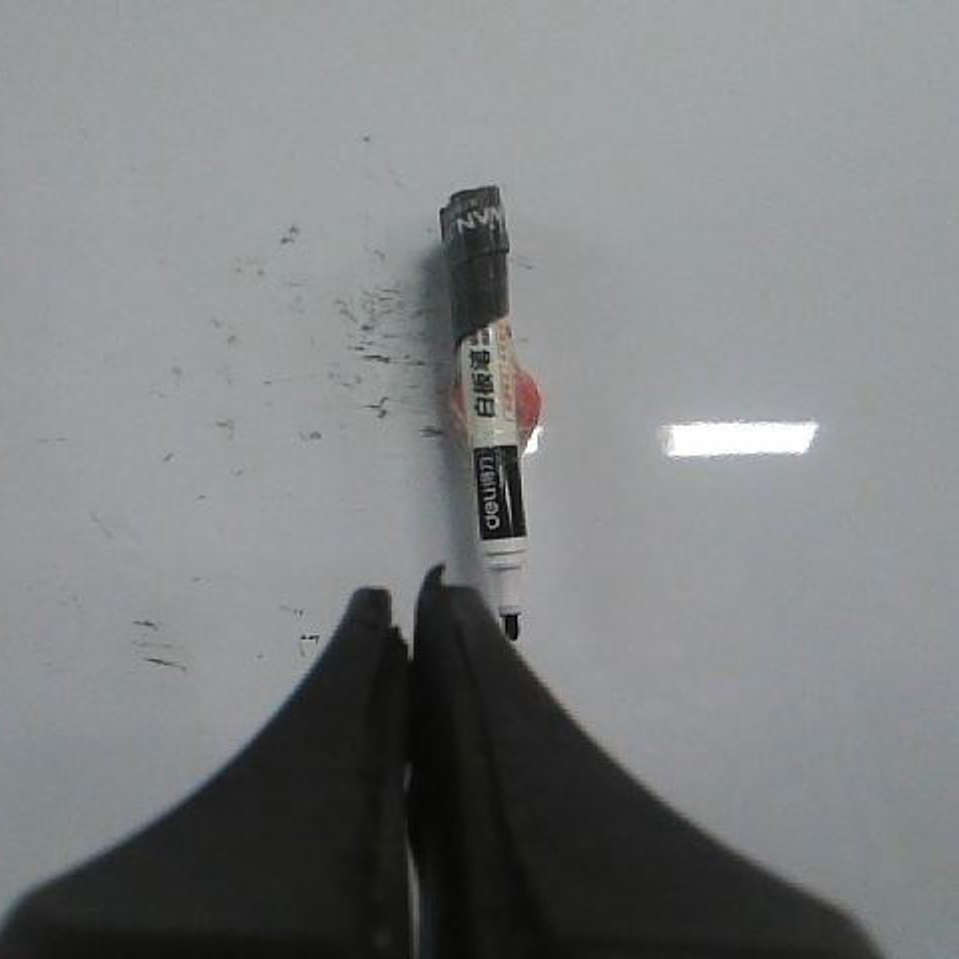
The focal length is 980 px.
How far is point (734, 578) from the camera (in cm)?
31.7
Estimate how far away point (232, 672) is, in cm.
31.6
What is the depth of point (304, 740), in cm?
8.3
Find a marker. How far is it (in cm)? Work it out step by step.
Position in the image: (474, 238)
Edges: (477, 189), (519, 635)
Apparent size = √((519 - 477)² + (635 - 189)²) = 448 px
Real size ≈ 13.8 cm
Distance = focal length · real size / apparent size = 980 · 13.8 / 448 = 30.2 cm
